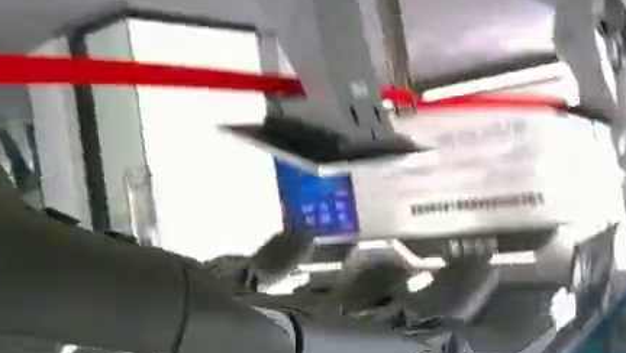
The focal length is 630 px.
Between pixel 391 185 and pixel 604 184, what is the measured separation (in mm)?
2732

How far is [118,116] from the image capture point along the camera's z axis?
362.2 cm

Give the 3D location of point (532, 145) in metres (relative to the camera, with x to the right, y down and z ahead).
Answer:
(2.538, -0.356, 7.005)

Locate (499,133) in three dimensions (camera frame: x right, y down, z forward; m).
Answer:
(2.216, -0.505, 7.242)

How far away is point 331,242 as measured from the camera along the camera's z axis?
8789mm

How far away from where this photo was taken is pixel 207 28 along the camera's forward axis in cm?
400.9

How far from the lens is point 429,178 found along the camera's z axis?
25.908 ft

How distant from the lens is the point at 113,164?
3684 mm

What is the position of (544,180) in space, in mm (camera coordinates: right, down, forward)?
(2653, 46, 6964)

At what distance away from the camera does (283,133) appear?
4.559ft

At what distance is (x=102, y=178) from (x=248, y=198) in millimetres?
896

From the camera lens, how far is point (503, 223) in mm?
7326

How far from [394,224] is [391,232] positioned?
116mm

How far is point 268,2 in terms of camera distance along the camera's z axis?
149.6 centimetres

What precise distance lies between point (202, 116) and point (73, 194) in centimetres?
88.1

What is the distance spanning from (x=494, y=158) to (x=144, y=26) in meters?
4.87

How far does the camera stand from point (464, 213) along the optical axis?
25.075 ft
